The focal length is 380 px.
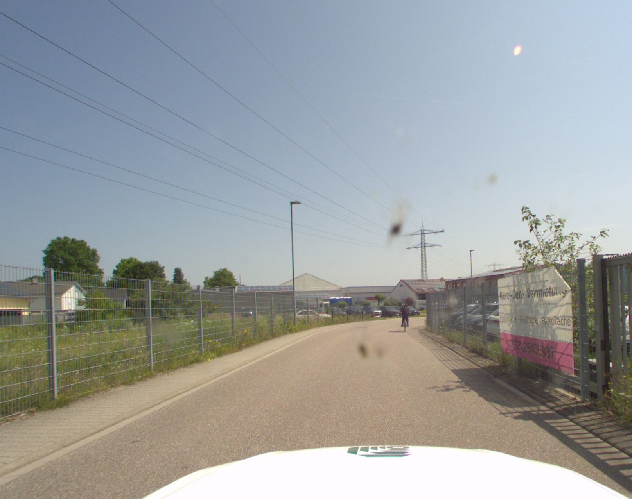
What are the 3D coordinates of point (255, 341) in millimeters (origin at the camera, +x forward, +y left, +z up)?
(15263, 2346, -3648)

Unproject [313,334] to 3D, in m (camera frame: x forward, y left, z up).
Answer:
(20.07, 0.09, -4.48)

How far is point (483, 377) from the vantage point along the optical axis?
7.01 metres

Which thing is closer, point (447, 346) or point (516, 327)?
point (516, 327)

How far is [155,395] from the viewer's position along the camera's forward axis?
652 cm

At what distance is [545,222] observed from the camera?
707 cm

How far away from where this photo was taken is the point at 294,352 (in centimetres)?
1216

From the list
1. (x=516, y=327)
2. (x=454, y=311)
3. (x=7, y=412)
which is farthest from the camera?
(x=454, y=311)

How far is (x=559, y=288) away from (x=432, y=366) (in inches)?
151

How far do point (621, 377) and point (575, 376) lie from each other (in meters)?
1.37

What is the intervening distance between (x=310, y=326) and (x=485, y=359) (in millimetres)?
17257

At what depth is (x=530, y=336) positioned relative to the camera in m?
6.70

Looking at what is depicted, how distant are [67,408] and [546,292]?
7.78 meters

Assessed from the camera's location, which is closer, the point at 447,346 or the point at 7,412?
the point at 7,412

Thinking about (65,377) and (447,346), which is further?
(447,346)

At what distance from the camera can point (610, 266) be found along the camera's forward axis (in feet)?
15.5

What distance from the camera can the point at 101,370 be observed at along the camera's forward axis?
7362mm

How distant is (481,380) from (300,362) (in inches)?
190

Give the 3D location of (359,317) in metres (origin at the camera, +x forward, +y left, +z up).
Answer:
(33.96, -4.01, -6.13)

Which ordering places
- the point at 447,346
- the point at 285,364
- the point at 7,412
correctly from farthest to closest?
the point at 447,346, the point at 285,364, the point at 7,412

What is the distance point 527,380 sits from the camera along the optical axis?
6329mm

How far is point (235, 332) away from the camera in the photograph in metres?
13.7

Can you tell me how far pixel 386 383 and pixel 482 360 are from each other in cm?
354
